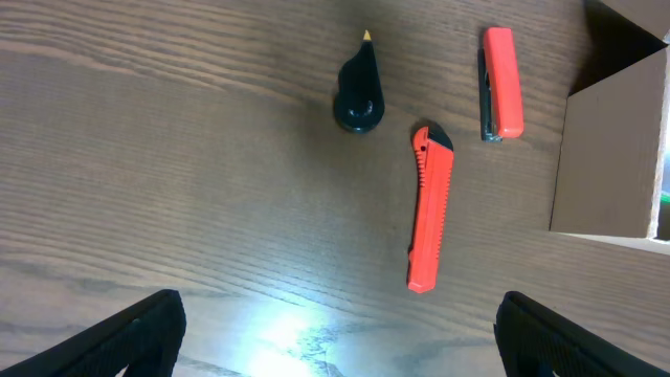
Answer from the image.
fingertips—the red cutter at (431, 142) distance?
1: 10.2 cm 2: 24.0 cm 3: 6.7 cm 4: 15.7 cm
Answer: 2
Compute the lateral displacement of the box at (610, 211) from the center of the fingertips.
1: 20.9 cm right 2: 20.9 cm left
Answer: 1
Suppose you drive the end effector forward by 8 cm. Would you still come up short of the box at (610, 211)?
1: No 2: Yes
Answer: 2
